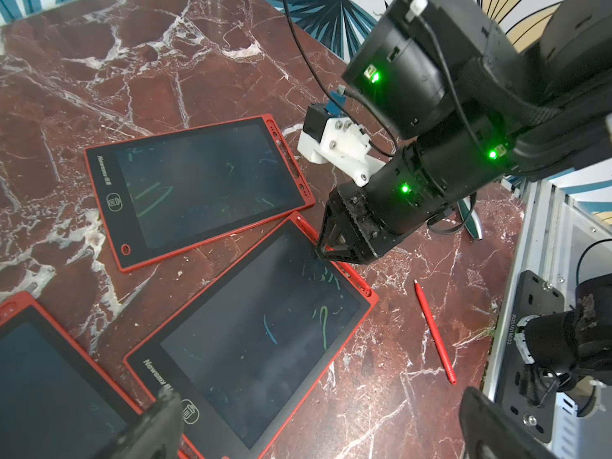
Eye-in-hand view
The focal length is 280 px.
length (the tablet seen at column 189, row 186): 224 millimeters
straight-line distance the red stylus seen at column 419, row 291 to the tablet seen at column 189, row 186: 304 millimeters
